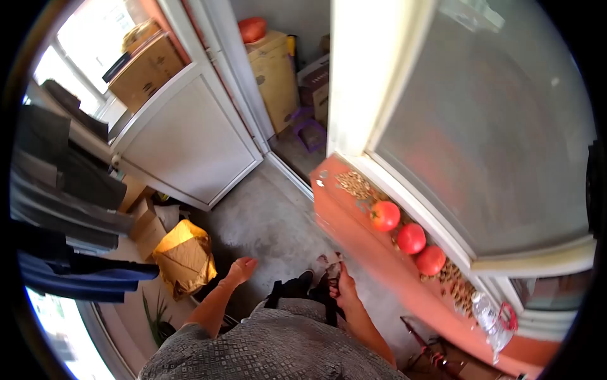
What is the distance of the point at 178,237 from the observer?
0.913 meters

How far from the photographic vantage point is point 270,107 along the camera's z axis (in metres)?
1.352

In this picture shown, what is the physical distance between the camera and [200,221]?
155.8 centimetres

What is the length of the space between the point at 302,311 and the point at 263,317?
0.414 feet

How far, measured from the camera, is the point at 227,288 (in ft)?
1.534

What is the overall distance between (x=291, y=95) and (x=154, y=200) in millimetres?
1290

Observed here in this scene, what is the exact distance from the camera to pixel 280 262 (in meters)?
1.423

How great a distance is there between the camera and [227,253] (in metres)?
1.459

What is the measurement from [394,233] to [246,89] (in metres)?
1.014

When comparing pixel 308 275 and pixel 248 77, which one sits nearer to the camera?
pixel 248 77

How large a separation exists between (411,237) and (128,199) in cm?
143.3

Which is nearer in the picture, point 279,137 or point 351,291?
point 351,291

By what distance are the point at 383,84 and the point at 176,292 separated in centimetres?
124.4

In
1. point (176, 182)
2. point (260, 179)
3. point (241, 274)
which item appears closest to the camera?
point (241, 274)

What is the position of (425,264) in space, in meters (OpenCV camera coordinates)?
(0.280, 0.173, 0.374)

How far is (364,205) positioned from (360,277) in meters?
1.124

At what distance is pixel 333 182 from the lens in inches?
19.74

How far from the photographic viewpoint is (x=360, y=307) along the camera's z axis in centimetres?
45.2

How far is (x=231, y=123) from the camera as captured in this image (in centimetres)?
106.9

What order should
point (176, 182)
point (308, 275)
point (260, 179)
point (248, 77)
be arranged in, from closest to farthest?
point (248, 77)
point (176, 182)
point (308, 275)
point (260, 179)

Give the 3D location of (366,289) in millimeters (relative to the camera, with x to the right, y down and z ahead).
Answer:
(470, 783, 1350)

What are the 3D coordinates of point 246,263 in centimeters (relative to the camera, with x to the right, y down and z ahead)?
(-20.6, 24.9, 61.3)

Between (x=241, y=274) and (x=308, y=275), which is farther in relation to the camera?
(x=308, y=275)
